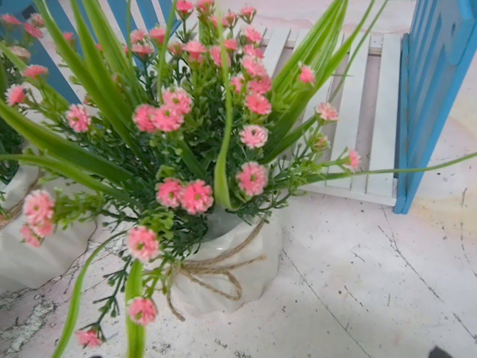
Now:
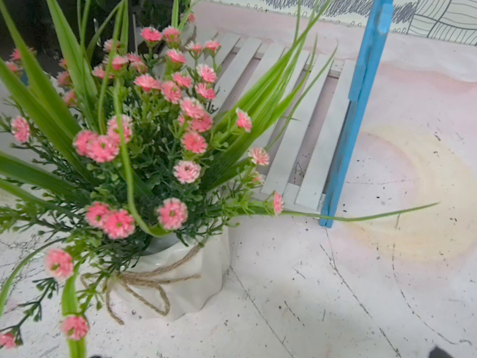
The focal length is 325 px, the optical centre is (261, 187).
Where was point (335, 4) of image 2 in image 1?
out of view
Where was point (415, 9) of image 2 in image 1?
out of view
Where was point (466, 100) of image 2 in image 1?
out of view
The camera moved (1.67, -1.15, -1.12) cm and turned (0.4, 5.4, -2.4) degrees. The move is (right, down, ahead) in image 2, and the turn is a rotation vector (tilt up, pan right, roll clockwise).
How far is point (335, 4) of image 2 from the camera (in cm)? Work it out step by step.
Same point in image 1: out of view, so can't triangulate
Estimated depth ≈ 49.0 cm
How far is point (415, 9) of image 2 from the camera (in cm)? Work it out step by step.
Same point in image 1: out of view, so can't triangulate
Estimated depth ≈ 46.5 cm
